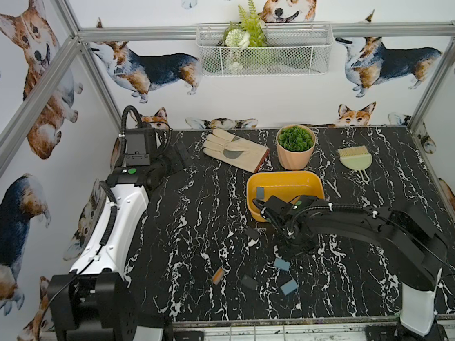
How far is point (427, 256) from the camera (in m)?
0.507
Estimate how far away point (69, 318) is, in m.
0.416
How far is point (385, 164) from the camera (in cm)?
112.8
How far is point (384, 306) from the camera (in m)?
0.819
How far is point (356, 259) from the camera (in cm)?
90.0
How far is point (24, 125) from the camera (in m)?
0.690
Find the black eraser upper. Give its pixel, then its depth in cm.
(250, 231), 96.0 cm
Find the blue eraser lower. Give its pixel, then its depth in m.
(291, 286), 0.849 m
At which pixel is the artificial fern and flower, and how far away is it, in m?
(245, 36), 0.829 m
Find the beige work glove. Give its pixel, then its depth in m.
(221, 145), 1.174 m
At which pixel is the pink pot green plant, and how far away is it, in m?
(295, 143), 1.043 m
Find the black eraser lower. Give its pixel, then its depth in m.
(247, 281), 0.856 m
